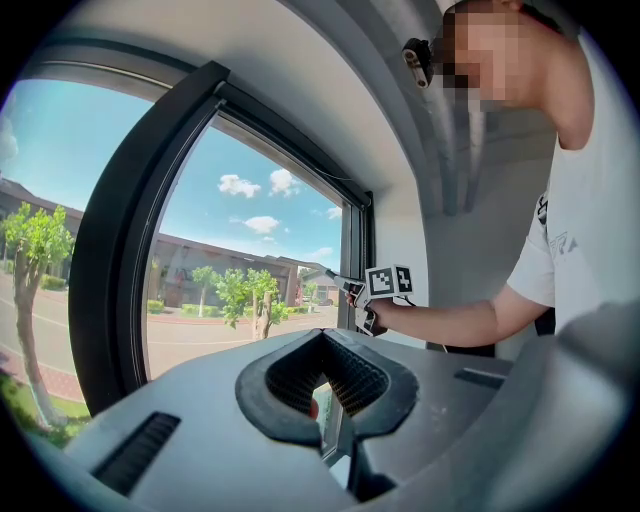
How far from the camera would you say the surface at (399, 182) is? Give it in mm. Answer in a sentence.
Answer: The surface at (399, 182) has a depth from the camera of 750 mm.
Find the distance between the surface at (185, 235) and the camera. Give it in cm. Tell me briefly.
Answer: The surface at (185, 235) sits 28.5 cm from the camera.
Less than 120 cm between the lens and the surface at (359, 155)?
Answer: Yes.
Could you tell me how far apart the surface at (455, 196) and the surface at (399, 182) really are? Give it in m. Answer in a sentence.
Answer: A straight line from the surface at (455, 196) to the surface at (399, 182) would be 0.870 m long.
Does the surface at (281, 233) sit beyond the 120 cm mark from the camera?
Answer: No.
